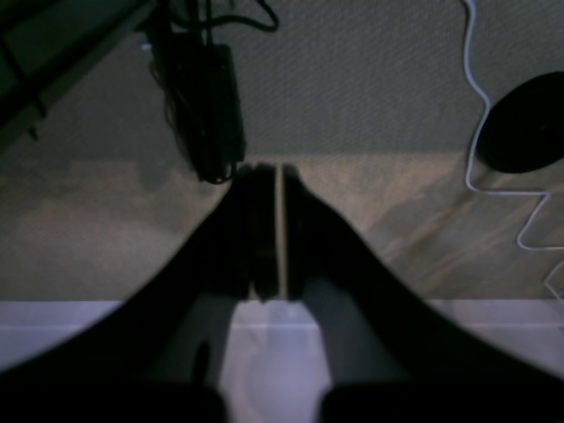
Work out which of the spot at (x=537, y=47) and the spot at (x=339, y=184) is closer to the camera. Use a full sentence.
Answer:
Of the spot at (x=339, y=184) and the spot at (x=537, y=47), the one nearer the lens is the spot at (x=537, y=47).
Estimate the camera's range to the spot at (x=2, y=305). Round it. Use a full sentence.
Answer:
The distance between the lens and the spot at (x=2, y=305) is 116 centimeters.
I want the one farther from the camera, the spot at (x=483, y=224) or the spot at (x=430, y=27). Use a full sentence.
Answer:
Comparing the spot at (x=430, y=27) and the spot at (x=483, y=224), the more distant object is the spot at (x=483, y=224).
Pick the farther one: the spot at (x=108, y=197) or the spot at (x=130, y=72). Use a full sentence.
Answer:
As for the spot at (x=108, y=197) and the spot at (x=130, y=72), the farther away is the spot at (x=108, y=197).
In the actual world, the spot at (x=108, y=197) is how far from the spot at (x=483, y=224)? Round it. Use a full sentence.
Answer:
A straight line from the spot at (x=108, y=197) to the spot at (x=483, y=224) would be 99 centimeters long.
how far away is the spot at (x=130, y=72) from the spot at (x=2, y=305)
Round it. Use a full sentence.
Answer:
Between the spot at (x=2, y=305) and the spot at (x=130, y=72), the distance is 111 centimeters.
